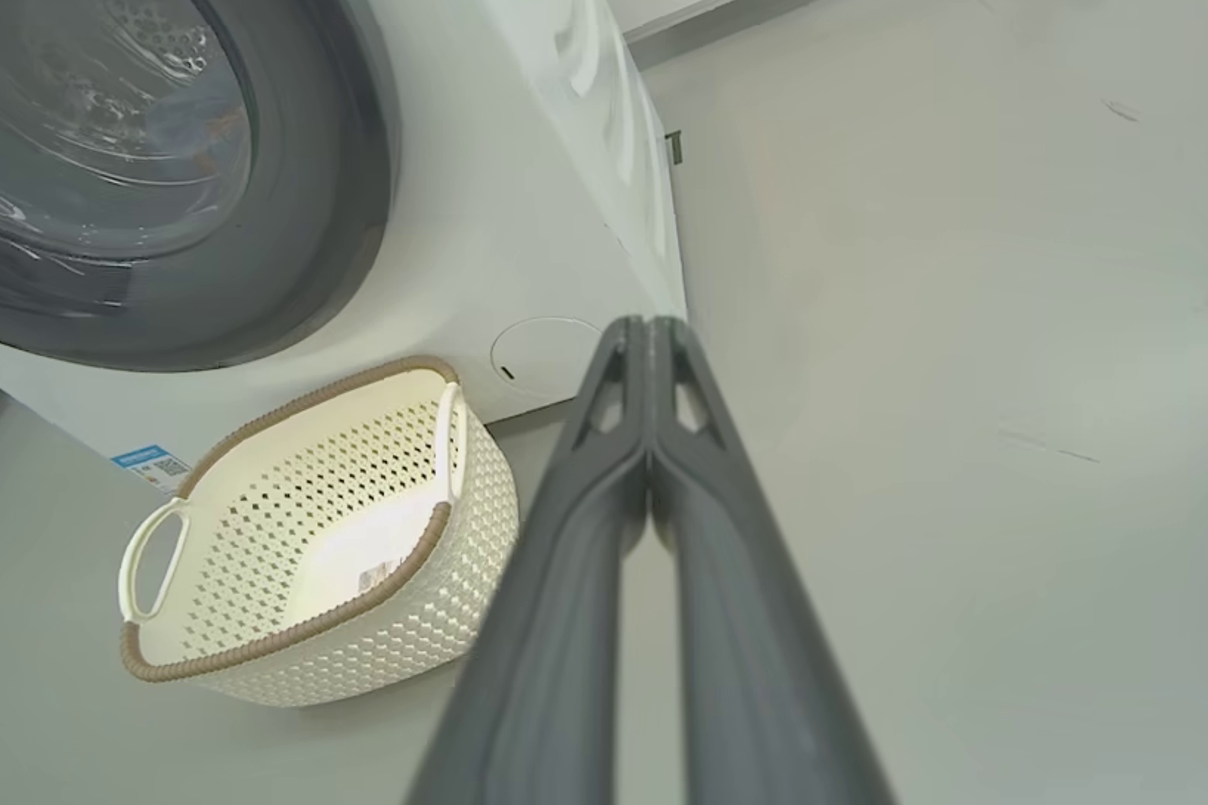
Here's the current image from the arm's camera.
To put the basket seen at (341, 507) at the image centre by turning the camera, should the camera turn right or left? left
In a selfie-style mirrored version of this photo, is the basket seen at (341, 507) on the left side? no
